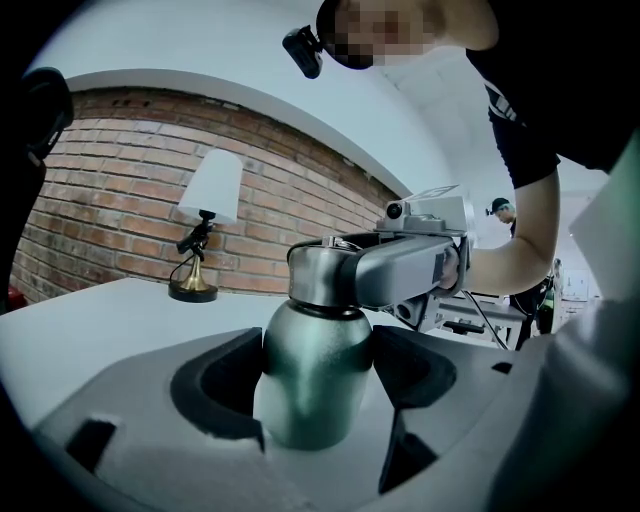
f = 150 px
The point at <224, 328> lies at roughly 21.7 centimetres from the camera.
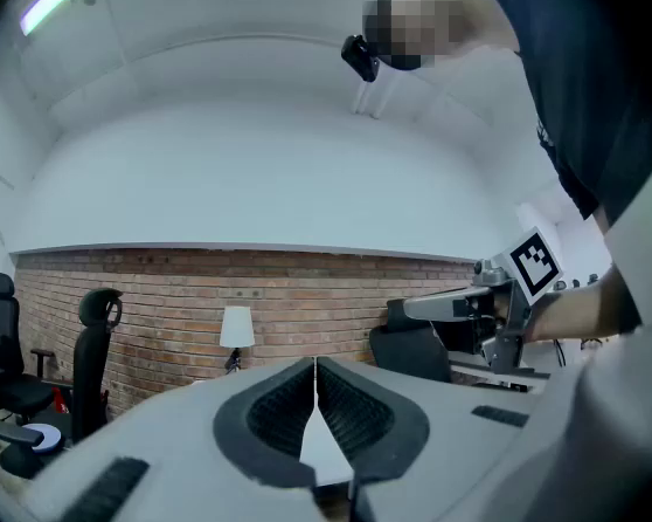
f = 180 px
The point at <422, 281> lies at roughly 116.0 centimetres from the camera.
